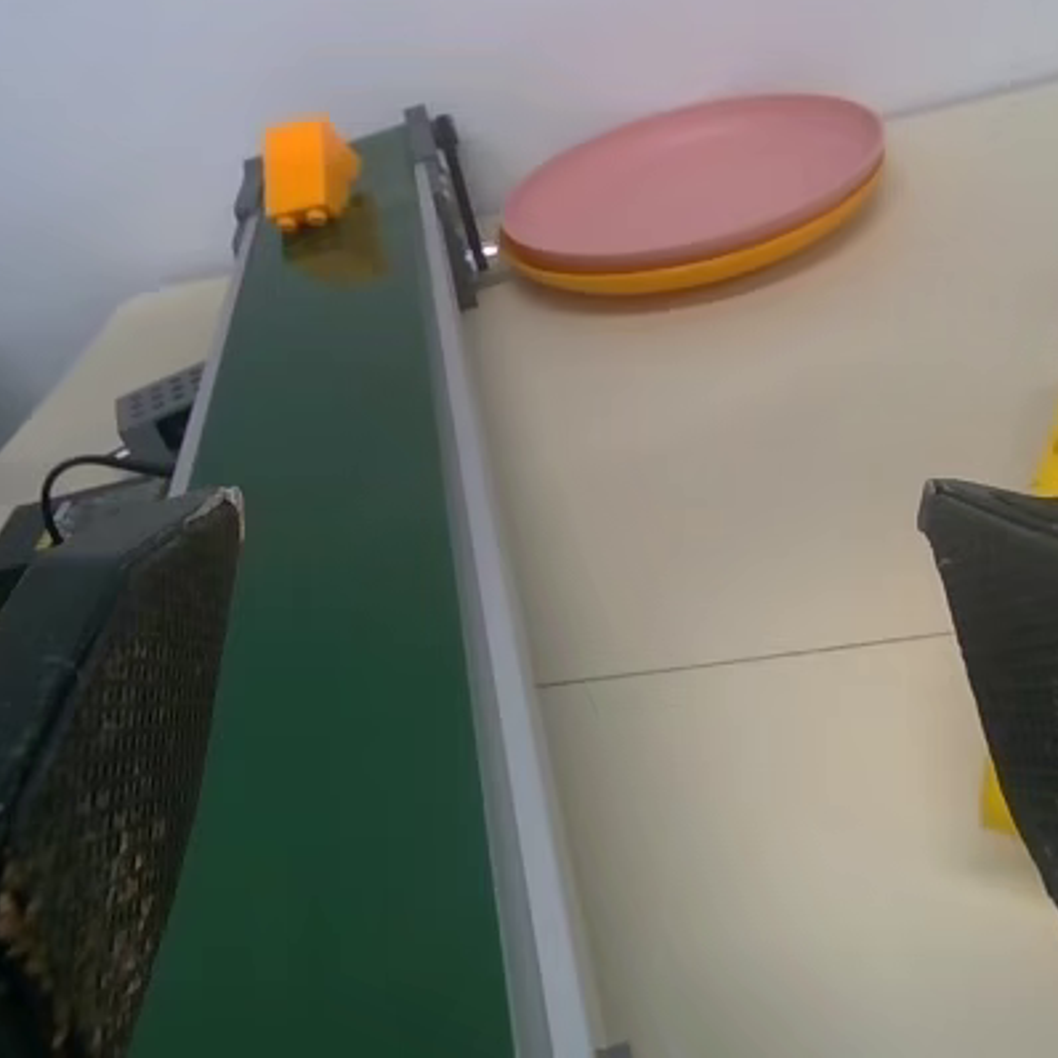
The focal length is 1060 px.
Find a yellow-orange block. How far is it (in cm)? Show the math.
Position in the image: (307, 160)
Opposite edges: (312, 118), (312, 224)
Apparent size = 224 − 118 = 106 px
Physical size ≈ 5.9 cm
Distance from the camera = focal length × physical size ÷ apparent size = 1060 × 5.9 ÷ 106 = 59.0 cm
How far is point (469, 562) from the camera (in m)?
0.289
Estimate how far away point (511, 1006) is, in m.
0.177
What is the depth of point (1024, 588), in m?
0.084
